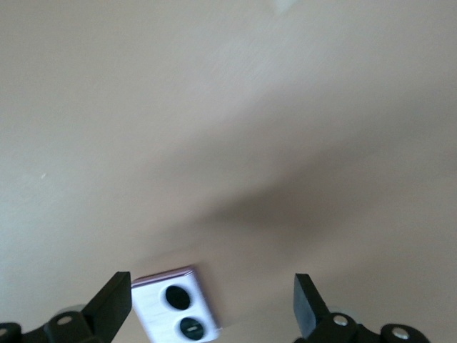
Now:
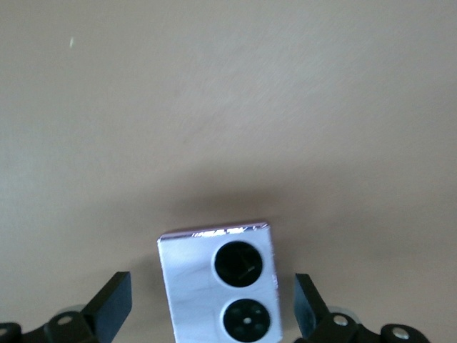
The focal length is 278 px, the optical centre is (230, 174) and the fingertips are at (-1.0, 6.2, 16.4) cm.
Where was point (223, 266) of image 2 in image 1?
[172, 297]
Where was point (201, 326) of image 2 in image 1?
[165, 334]
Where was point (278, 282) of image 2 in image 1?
[205, 304]
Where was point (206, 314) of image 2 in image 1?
[166, 327]
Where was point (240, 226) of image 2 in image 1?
[173, 275]
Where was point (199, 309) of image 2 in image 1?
[162, 325]
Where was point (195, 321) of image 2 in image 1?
[162, 332]
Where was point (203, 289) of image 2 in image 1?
[161, 313]
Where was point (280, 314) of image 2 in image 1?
[210, 323]
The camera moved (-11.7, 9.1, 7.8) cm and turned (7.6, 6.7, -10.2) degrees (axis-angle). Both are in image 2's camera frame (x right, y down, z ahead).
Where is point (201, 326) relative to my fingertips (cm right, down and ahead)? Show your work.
In image 1: (165, 334)
Lens distortion: small
Corrected for the turn = (165, 334) rotated by (-7.6, -6.7, 10.2) degrees = (87, 376)
Shift in x = 87 - 201 = -114 px
Pixels from centre = 87 - 230 = -143 px
Depth = (focal length * move right - pixels from centre * move ahead) / shift = (278 * (-11.7) - (-143) * 7.8) / (-114) = (-3252.6 - (-1115.4)) / (-114) = -2137.2 / (-114) = 18.7 cm
Right of the camera ≈ -2.0 cm
Down from the camera ≈ 10.4 cm
Offset = (right, down, depth) - fingertips = (-2.0, 10.4, 18.7) - (-1.0, 6.2, 16.4) = (-1.0, 4.2, 2.3) cm
Between the fingers? no
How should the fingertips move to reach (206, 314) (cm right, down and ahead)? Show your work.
In image 1: (166, 327)
Lens distortion: small
Corrected for the turn = (166, 327) rotated by (-7.6, -6.7, 10.2) degrees = (90, 368)
Shift in x = 90 - 206 = -116 px
Pixels from centre = 90 - 230 = -140 px
Depth = (focal length * move right - pixels from centre * move ahead) / shift = (278 * (-11.7) - (-140) * 7.8) / (-116) = (-3252.6 - (-1092)) / (-116) = -2160.6 / (-116) = 18.6 cm
Right of the camera = (x - centre x) * depth / focal length = (206 - 230) * 18.6 / 278 = -1.6 cm
Down from the camera = (y - centre y) * depth / focal length = (314 - 174) * 18.6 / 278 = 9.4 cm
Offset = (right, down, depth) - fingertips = (-1.6, 9.4, 18.6) - (-1.0, 6.2, 16.4) = (-0.6, 3.2, 2.2) cm
Between the fingers? no
